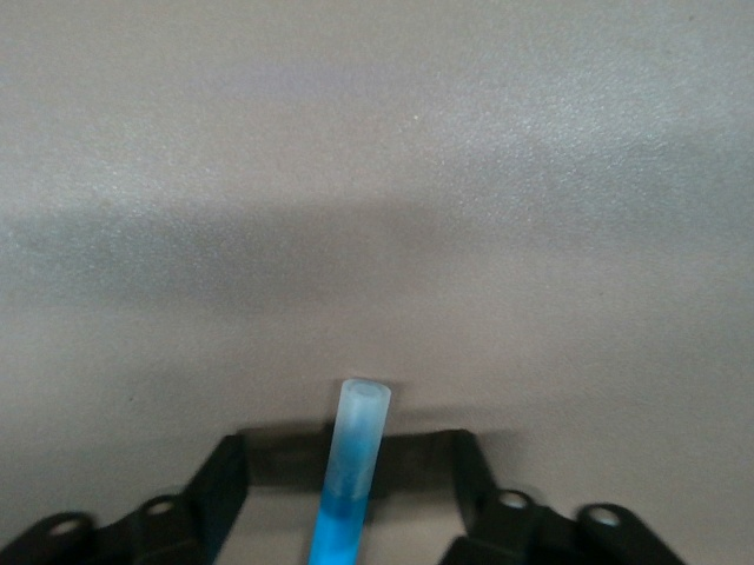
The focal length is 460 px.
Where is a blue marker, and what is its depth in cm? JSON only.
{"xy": [365, 399], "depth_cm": 14.1}
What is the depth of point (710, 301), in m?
0.139
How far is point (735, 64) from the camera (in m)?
0.127
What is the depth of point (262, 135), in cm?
13.2
